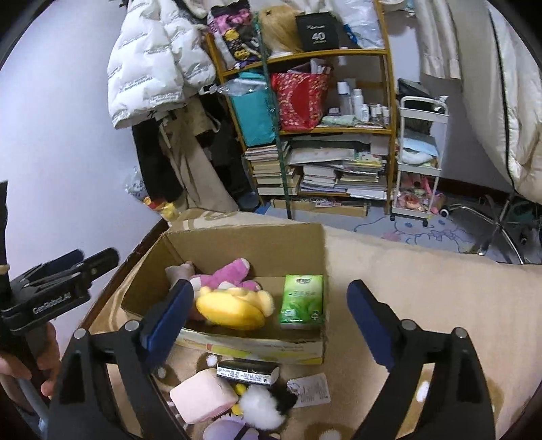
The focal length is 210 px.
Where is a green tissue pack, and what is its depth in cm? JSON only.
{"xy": [301, 298], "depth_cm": 25.7}
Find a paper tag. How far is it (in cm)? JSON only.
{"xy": [312, 389], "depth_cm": 18.6}
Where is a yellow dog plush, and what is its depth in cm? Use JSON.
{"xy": [234, 306], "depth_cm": 19.8}
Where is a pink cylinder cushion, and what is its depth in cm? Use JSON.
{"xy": [202, 394], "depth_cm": 17.0}
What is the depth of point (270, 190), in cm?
107.5
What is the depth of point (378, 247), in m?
0.334
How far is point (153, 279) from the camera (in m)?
0.273
